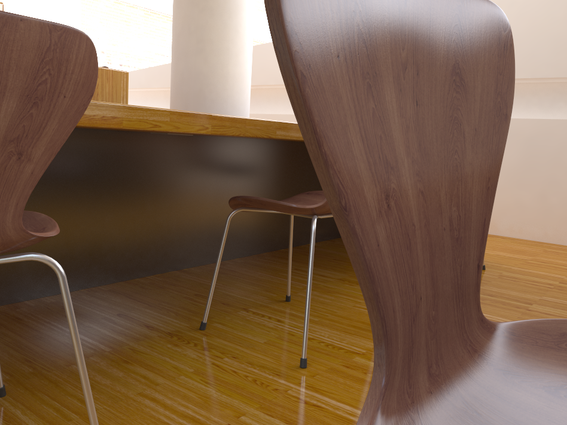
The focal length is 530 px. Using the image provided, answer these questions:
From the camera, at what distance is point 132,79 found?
596 cm

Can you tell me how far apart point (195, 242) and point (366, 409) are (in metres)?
1.98

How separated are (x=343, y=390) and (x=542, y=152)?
2.81 meters

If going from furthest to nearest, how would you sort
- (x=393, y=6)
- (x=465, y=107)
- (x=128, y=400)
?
(x=128, y=400) → (x=465, y=107) → (x=393, y=6)

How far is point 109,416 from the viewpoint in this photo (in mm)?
1036

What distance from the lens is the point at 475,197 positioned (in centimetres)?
46

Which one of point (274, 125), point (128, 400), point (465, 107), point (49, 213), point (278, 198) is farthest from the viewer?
point (278, 198)

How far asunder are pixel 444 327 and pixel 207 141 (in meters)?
1.92

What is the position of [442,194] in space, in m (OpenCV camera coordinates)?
(0.12, -0.01, 0.41)

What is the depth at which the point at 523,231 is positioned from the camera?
11.6 ft

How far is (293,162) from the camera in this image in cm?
272

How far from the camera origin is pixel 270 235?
2.65m

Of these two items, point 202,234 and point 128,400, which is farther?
point 202,234

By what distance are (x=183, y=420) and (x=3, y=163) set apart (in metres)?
0.60

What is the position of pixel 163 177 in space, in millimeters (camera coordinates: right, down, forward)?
(-468, -138, 2068)

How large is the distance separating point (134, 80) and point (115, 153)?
4.39 meters

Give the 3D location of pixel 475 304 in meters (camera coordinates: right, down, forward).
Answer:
(0.16, 0.08, 0.45)

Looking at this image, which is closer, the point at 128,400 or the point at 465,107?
the point at 465,107

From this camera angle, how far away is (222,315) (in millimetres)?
1666

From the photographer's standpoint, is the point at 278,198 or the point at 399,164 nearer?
the point at 399,164

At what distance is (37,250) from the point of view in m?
1.70

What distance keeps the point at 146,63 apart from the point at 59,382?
5343 mm

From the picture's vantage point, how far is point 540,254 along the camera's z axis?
3023 mm
